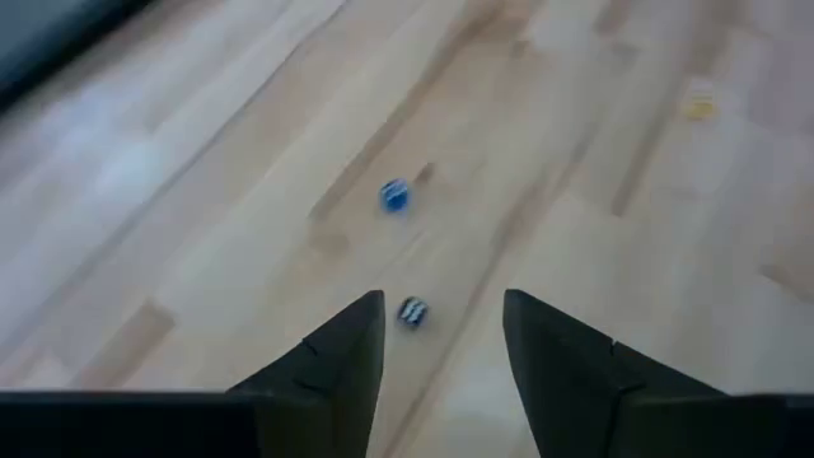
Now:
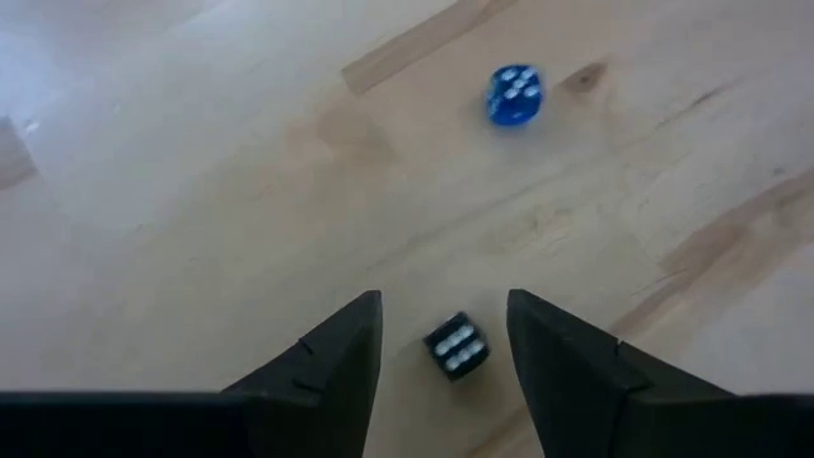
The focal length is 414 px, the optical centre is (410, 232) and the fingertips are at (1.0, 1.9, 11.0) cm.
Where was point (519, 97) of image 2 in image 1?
[396, 196]
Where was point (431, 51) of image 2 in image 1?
[349, 188]
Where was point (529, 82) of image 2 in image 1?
[399, 187]
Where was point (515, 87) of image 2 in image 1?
[393, 192]
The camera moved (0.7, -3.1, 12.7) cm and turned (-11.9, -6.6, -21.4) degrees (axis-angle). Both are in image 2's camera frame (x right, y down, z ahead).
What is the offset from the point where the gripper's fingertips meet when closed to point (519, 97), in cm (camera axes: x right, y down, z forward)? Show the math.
Same point in image 1: (396, 196)
Lens distortion: small
With the camera's turn undone = (396, 196) rotated by (11.9, 6.6, 21.4) degrees = (474, 114)
Parallax in x = 474 − 519 = -45 px
Pixels from centre = 474 − 410 = 64 px
Depth = (focal length × move right − pixels from centre × move ahead) / parallax = (414 × 0.7 − 64 × 12.7) / (-45) = (289.8 − 812.8) / (-45) = -523 / (-45) = 11.6 cm
Right of the camera = (x − centre x) × depth / focal length = (519 − 410) × 11.6 / 414 = 3.1 cm
Down from the camera = (y − centre y) × depth / focal length = (97 − 232) × 11.6 / 414 = -3.8 cm
Offset = (right, down, depth) − fingertips = (3.1, -3.8, 11.6) − (1.0, 1.9, 11.0) = (2.1, -5.7, 0.6) cm
Is that point where the fingertips would close? no
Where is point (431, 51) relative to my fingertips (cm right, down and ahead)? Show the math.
Same point in image 1: (349, 188)
Lens distortion: small
With the camera's turn undone = (349, 188) rotated by (11.9, 6.6, 21.4) degrees = (432, 89)
Parallax in y = 89 − 51 = 38 px
Pixels from centre = 89 − 232 = -143 px
Depth = (focal length × move down − pixels from centre × move ahead) / parallax = (414 × (-3.1) − (-143) × 12.7) / 38 = (-1283.4 − (-1816.1)) / 38 = 532.7 / 38 = 14.0 cm
Right of the camera = (x − centre x) × depth / focal length = (431 − 410) × 14.0 / 414 = 0.7 cm
Down from the camera = (y − centre y) × depth / focal length = (51 − 232) × 14.0 / 414 = -6.1 cm
Offset = (right, down, depth) − fingertips = (0.7, -6.1, 14.0) − (1.0, 1.9, 11.0) = (-0.3, -8.0, 3.0) cm
Is that point where the fingertips would close? no
